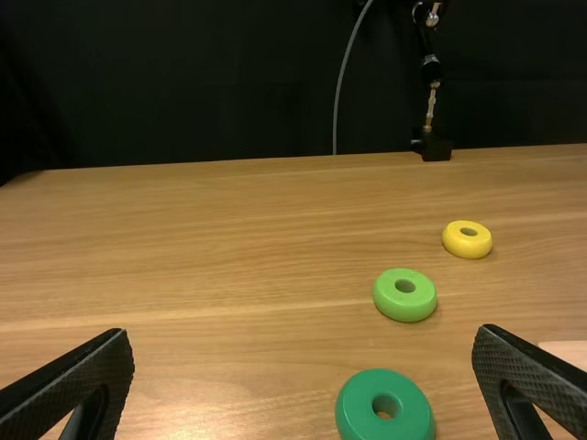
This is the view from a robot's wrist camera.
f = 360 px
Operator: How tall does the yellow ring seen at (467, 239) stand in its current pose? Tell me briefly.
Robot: The yellow ring seen at (467, 239) stands 0.8 in high.
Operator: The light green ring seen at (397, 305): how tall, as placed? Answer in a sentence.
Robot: The light green ring seen at (397, 305) rises 0.8 in from the tabletop.
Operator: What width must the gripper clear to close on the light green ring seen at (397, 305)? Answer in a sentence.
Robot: In reality, the light green ring seen at (397, 305) is 2.0 in wide.
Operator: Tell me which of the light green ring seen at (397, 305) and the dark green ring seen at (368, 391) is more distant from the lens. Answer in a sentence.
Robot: Looking at the light green ring seen at (397, 305) and the dark green ring seen at (368, 391), the one further back is the light green ring.
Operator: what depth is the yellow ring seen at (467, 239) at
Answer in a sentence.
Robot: The camera is separated from the yellow ring seen at (467, 239) by 14.0 in.
